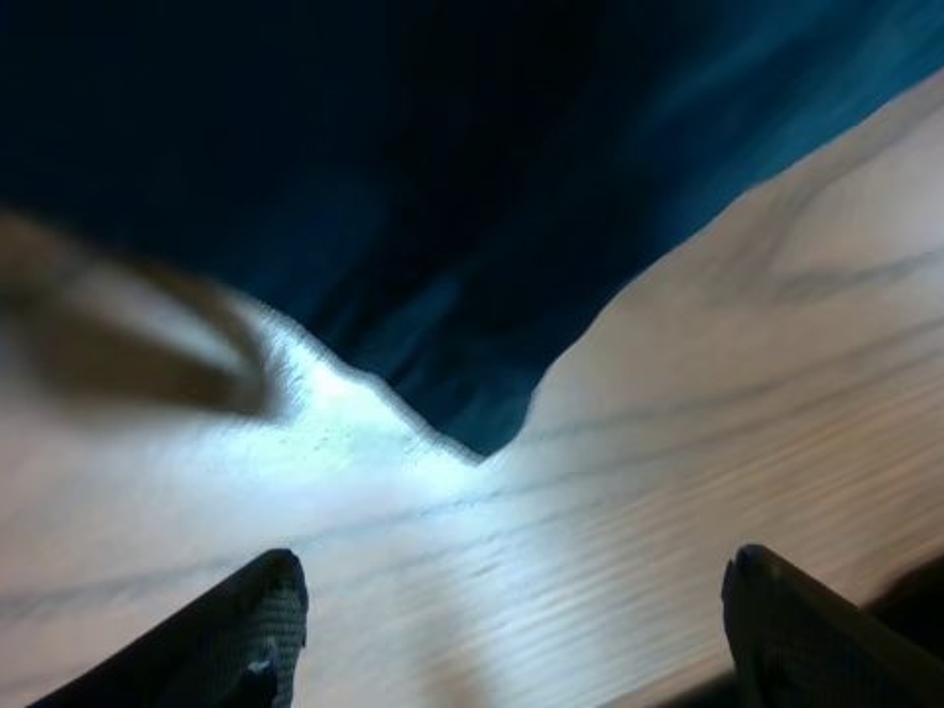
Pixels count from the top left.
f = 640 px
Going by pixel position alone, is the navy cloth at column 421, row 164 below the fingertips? no
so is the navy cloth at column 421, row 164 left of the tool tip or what yes
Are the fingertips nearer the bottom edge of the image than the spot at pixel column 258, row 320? yes
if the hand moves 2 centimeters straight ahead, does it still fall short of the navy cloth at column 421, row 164 yes
